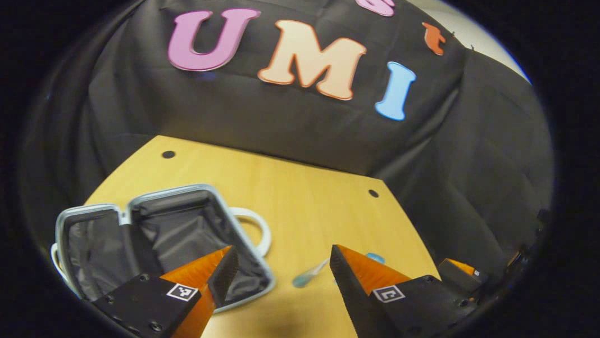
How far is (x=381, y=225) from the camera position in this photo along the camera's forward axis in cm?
56.3

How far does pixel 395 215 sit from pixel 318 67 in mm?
691

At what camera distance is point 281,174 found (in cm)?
64.9

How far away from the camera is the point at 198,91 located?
50.3cm

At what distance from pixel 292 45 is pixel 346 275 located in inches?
25.02

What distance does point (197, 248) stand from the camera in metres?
0.292

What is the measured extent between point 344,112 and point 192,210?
60.2cm

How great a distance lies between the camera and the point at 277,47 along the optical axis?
1.462 feet

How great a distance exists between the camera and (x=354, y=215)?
568 millimetres

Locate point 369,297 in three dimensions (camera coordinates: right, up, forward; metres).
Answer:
(0.037, -0.071, 0.062)

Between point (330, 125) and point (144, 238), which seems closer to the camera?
point (144, 238)

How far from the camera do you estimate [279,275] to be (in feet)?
1.019

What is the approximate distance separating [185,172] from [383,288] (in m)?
0.592

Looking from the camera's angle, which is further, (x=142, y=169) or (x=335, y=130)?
(x=335, y=130)

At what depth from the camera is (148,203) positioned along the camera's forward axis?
0.281m

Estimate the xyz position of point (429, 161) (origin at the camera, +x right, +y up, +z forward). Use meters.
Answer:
(0.623, 0.051, 0.700)

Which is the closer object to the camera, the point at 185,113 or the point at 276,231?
the point at 276,231

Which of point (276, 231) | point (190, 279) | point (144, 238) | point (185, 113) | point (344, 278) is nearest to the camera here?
point (190, 279)

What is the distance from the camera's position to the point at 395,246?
48.9cm

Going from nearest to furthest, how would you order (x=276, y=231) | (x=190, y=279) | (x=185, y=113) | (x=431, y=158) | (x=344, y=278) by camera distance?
1. (x=190, y=279)
2. (x=344, y=278)
3. (x=276, y=231)
4. (x=185, y=113)
5. (x=431, y=158)

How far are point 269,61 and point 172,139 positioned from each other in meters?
0.539

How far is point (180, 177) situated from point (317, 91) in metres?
0.547

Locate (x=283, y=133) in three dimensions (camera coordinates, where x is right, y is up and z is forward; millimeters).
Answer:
(-60, 149, 652)
